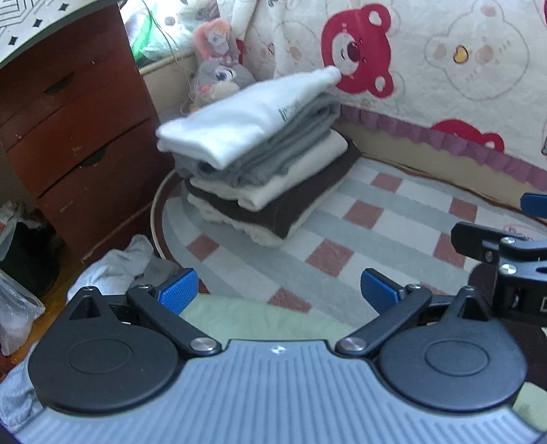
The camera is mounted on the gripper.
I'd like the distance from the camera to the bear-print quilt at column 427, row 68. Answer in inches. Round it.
~16 inches
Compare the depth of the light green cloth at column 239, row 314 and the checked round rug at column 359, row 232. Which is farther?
the checked round rug
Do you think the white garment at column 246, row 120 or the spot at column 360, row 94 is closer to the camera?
the white garment at column 246, row 120
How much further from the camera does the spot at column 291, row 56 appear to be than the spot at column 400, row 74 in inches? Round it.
~6 inches
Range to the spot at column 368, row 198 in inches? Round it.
~22 inches
